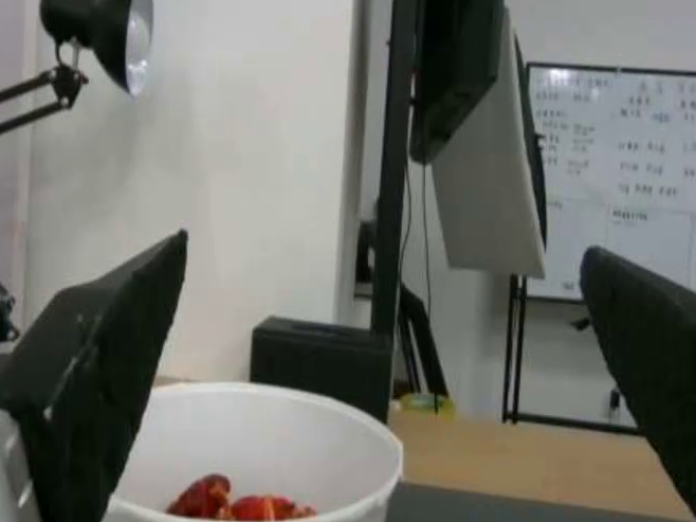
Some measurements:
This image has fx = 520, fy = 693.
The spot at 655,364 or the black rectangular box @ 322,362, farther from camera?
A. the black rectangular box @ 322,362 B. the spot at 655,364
A
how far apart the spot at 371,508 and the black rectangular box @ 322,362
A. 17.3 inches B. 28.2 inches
A
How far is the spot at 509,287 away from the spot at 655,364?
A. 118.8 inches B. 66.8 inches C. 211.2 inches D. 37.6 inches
A
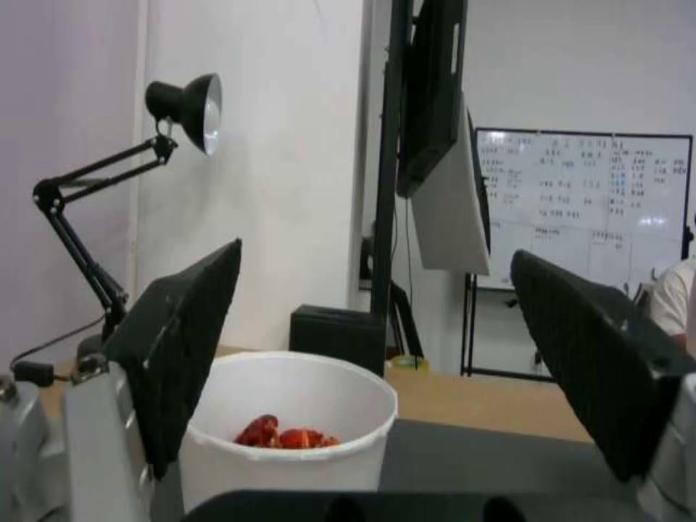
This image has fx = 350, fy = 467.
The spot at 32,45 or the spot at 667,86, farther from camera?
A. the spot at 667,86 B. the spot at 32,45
A
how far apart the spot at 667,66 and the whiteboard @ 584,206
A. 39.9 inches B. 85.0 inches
A
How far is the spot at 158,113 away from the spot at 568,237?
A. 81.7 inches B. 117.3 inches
B
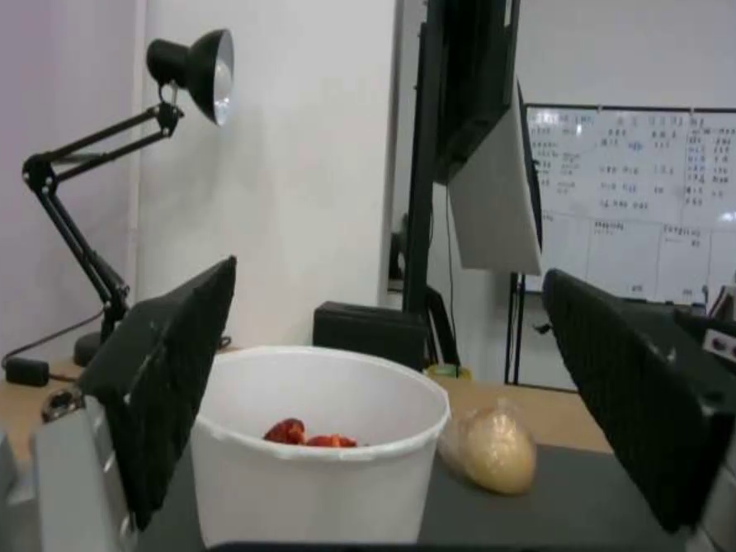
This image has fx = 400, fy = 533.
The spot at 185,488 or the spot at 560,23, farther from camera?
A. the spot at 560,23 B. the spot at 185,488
A
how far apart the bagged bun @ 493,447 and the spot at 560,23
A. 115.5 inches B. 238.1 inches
A
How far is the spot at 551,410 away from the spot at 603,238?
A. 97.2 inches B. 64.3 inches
A
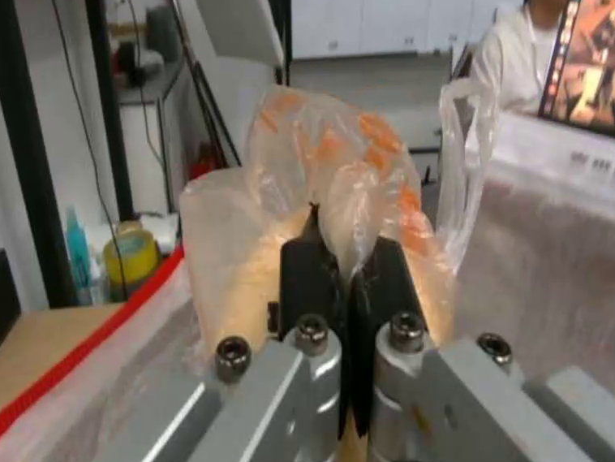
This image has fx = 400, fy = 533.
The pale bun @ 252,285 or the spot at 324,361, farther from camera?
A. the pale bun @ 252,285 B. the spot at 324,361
A
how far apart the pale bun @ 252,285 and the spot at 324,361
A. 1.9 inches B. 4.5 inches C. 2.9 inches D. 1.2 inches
A
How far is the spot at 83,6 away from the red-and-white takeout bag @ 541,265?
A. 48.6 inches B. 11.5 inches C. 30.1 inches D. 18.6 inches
A
